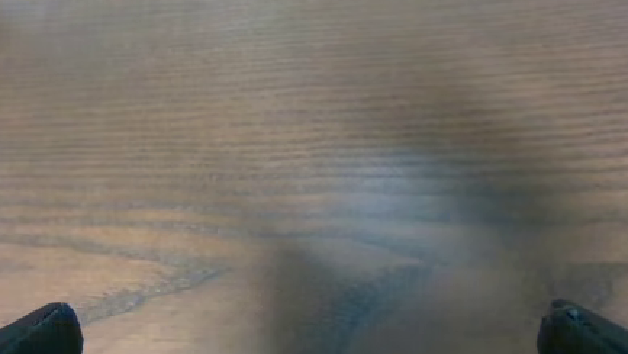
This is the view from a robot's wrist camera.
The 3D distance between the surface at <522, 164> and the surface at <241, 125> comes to 12.9 cm.
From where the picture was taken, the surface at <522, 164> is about 20.5 cm away.
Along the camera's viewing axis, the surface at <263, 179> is 21.3 cm out.
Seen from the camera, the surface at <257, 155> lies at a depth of 21.9 cm.
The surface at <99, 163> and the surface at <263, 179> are 8.2 cm apart.
